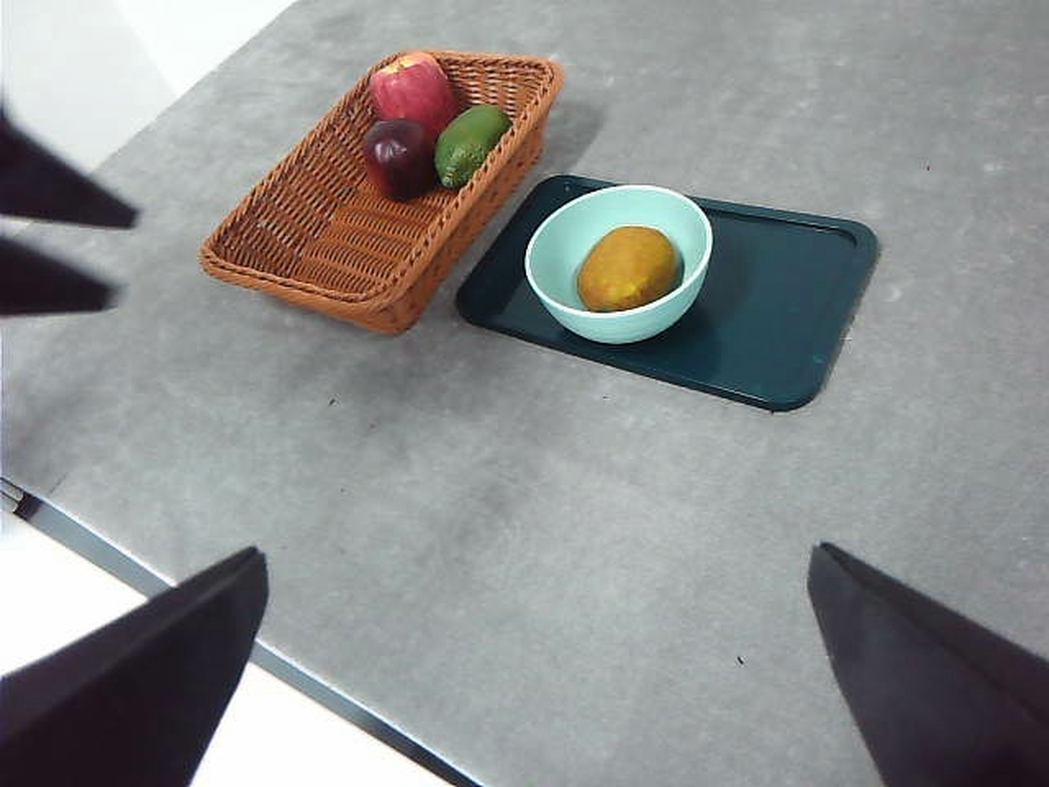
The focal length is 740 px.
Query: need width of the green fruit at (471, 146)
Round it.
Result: About 4 centimeters
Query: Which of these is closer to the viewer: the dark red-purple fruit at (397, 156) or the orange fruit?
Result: The orange fruit
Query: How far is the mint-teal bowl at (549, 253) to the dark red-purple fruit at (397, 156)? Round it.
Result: About 17 centimeters
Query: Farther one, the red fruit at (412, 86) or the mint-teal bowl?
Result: The red fruit
